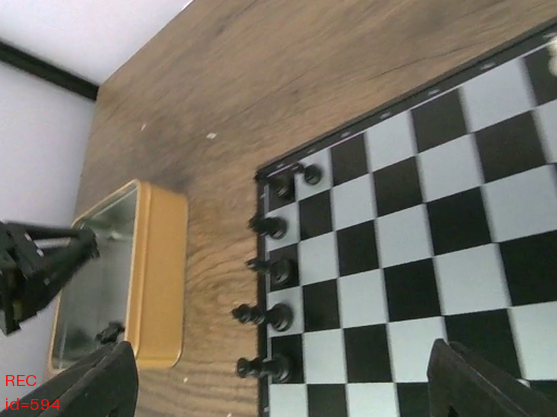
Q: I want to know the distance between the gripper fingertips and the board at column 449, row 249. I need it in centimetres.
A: 15.6
